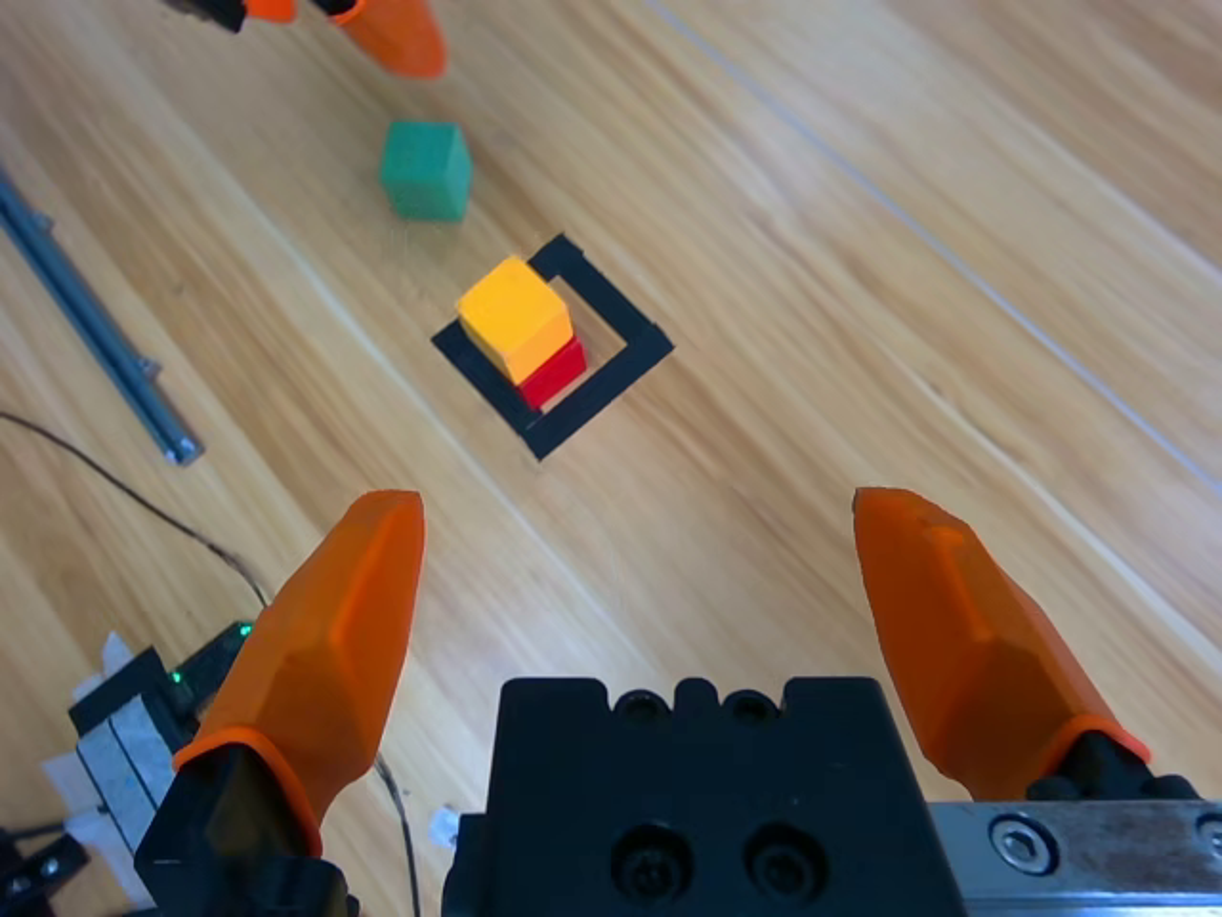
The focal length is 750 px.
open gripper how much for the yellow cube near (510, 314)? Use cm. 4.9 centimeters
